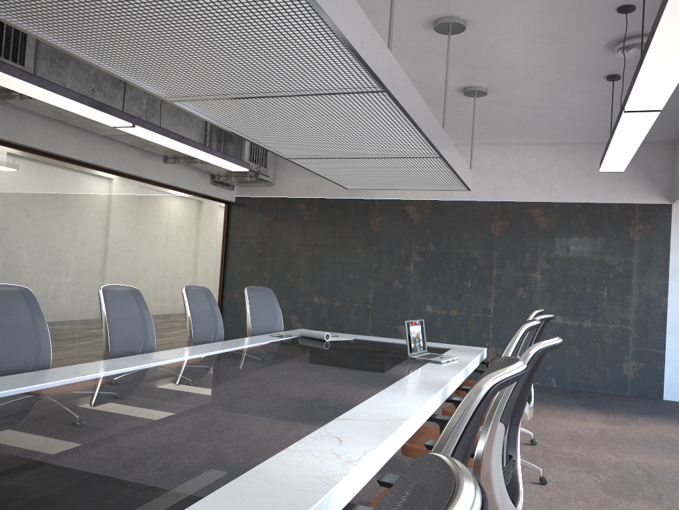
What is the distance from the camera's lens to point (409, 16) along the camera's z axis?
4.53 metres

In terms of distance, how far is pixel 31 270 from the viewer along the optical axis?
6248mm

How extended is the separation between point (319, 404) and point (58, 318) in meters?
5.01

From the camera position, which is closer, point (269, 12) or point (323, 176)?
point (269, 12)

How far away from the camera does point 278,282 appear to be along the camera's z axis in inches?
376

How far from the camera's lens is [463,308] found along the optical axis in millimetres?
8521

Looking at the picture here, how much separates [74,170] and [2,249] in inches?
50.1

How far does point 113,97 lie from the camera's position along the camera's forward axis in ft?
18.9

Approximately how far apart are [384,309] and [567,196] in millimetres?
3062

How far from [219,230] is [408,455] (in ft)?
23.5

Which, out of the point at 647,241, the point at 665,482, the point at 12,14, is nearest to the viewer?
the point at 12,14

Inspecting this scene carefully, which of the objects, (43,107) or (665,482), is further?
(43,107)

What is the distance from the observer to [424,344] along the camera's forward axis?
4595 mm

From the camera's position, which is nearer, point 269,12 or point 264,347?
point 269,12

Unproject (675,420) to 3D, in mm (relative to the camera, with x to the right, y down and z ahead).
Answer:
(3654, 1793, 6397)

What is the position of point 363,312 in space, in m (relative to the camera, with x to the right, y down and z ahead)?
(0.36, 0.88, 9.04)

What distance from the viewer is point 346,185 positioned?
21.1 feet

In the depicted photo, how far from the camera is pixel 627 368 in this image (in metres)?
7.76

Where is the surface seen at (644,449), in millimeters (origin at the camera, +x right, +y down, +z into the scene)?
(2639, 1682, 5083)

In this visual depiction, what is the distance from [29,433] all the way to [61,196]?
5231 mm

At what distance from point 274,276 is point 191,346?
5322mm

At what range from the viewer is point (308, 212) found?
943 centimetres

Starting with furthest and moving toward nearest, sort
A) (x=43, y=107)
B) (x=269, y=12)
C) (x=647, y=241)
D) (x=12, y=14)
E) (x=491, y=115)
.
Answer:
(x=647, y=241), (x=491, y=115), (x=43, y=107), (x=12, y=14), (x=269, y=12)
